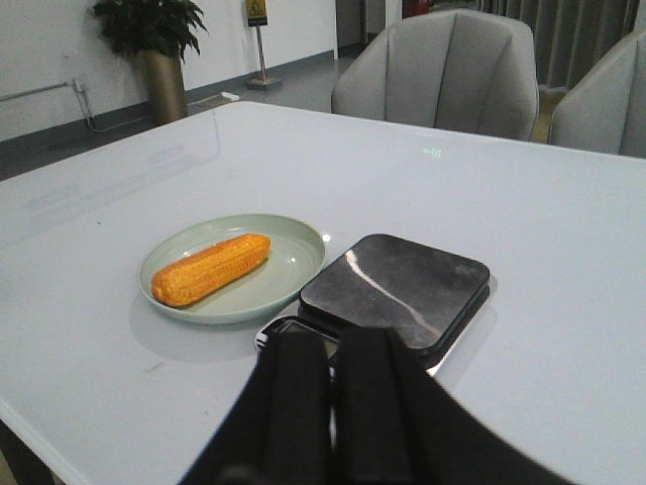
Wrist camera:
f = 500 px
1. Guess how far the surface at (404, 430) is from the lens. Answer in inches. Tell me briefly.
It's about 3.1 inches away.
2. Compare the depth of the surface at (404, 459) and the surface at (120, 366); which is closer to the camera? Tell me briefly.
Closer: the surface at (404, 459)
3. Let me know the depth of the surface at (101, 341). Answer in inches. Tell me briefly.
I'd say 18.5 inches.
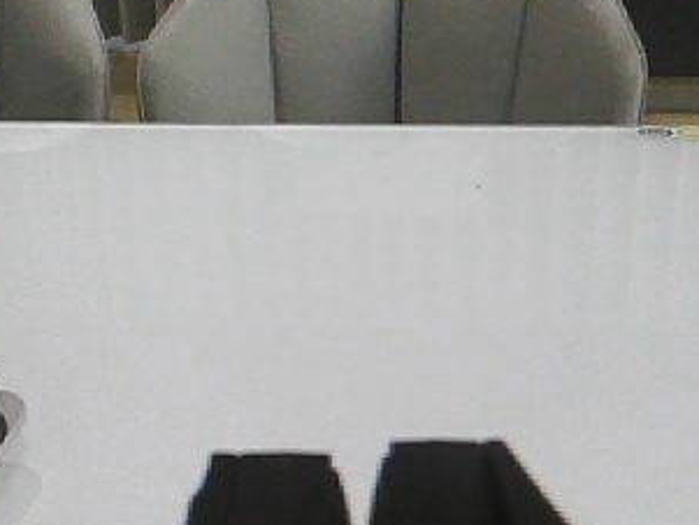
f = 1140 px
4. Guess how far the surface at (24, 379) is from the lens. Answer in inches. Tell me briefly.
It's about 21.1 inches away.
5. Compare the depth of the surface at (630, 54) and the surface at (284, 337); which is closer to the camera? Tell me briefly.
Closer: the surface at (284, 337)
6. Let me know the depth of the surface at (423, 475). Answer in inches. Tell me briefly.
I'd say 4.5 inches.
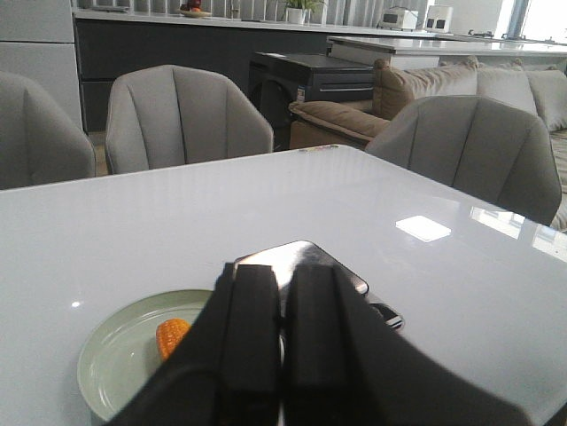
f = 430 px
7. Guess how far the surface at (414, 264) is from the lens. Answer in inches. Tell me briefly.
It's about 26.8 inches away.
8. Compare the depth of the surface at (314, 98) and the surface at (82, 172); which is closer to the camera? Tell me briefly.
Closer: the surface at (82, 172)
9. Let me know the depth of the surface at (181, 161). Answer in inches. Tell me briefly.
I'd say 51.1 inches.
